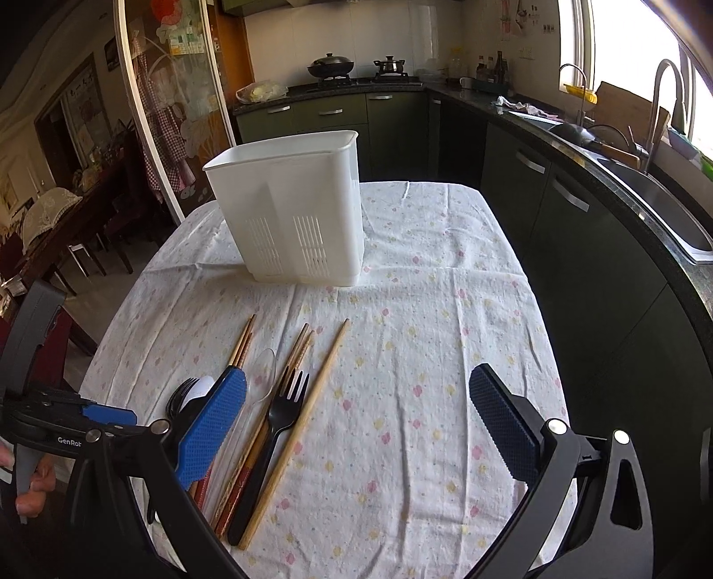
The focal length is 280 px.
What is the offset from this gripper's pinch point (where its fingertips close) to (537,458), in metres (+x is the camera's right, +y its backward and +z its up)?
(0.051, 0.075, -0.010)

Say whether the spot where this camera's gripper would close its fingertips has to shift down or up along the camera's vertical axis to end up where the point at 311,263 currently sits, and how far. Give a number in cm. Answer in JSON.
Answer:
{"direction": "up", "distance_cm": 6.8}

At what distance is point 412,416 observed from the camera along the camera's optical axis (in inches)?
7.98

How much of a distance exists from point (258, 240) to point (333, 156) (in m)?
0.126

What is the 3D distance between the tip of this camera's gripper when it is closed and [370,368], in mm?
114

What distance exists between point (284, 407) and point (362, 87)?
178.9cm

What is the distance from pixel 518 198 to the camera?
672mm

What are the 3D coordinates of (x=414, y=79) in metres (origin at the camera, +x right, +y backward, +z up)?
(0.446, -1.532, 1.580)

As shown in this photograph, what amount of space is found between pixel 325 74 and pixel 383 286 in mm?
1867

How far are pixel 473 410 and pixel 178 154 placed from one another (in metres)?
1.502

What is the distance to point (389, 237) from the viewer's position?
14.20 inches

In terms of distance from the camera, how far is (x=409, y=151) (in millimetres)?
1680

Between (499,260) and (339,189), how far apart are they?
0.226 meters

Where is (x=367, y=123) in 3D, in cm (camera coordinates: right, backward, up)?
(8.7, -153.2, 110.6)

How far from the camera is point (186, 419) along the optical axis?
69 millimetres

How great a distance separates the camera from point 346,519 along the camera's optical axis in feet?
0.494

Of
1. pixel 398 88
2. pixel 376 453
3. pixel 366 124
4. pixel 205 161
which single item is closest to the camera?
pixel 376 453

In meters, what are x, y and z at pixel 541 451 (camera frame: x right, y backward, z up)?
(0.054, -0.055, -0.045)

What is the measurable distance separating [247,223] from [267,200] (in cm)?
4.1

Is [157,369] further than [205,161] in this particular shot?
No

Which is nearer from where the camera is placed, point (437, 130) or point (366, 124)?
point (437, 130)

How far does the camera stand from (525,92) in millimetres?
1044

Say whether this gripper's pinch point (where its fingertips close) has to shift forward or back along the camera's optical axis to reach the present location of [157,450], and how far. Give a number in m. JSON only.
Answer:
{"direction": "back", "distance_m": 0.076}

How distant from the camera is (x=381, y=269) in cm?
32.0

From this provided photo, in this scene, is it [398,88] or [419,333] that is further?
[398,88]

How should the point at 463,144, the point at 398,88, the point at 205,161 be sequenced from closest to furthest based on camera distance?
1. the point at 463,144
2. the point at 205,161
3. the point at 398,88

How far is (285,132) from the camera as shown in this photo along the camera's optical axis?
1.559 m
